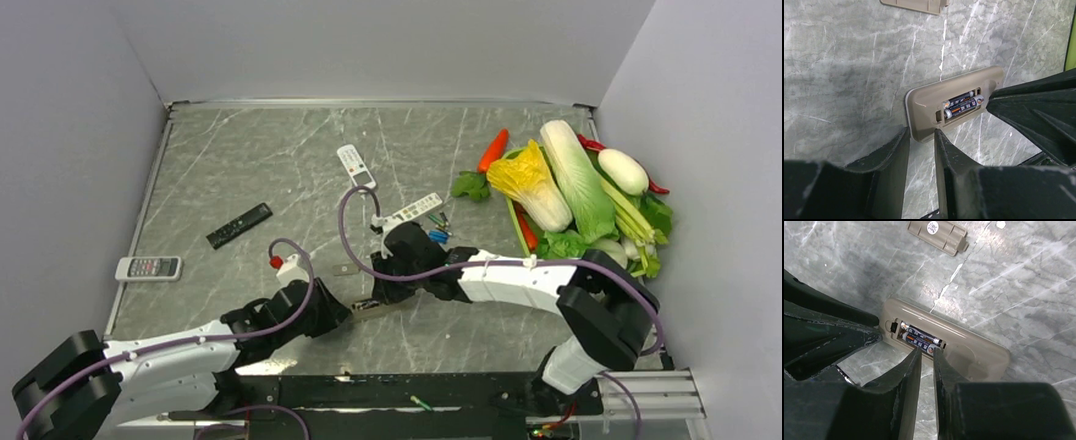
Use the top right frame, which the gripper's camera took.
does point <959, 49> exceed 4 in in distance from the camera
yes

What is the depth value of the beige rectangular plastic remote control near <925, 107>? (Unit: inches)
5.7 in

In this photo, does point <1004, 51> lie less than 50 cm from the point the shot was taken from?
yes

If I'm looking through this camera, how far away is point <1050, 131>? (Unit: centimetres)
14.2 cm

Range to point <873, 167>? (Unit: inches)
2.7 in

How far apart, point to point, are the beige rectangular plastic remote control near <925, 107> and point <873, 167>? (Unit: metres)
0.081 m

